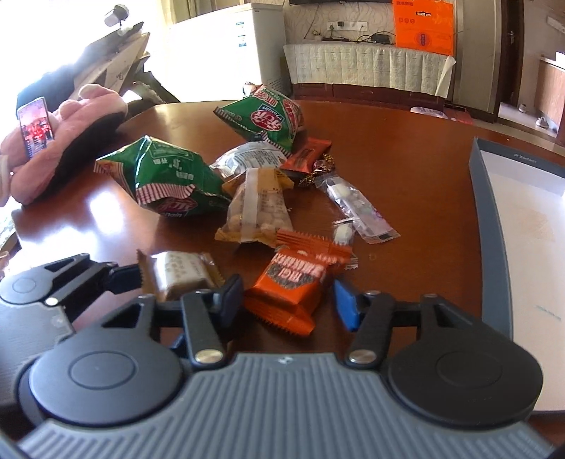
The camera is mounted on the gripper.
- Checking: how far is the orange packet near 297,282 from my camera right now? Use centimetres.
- ~16.0 centimetres
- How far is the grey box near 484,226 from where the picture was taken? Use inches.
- ~7.1 inches
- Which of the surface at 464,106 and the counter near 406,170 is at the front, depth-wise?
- The counter near 406,170
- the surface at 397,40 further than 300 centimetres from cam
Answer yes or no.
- No
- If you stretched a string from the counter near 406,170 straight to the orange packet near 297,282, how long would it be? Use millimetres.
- ~209 millimetres
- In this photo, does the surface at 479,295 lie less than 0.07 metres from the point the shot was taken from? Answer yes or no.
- No
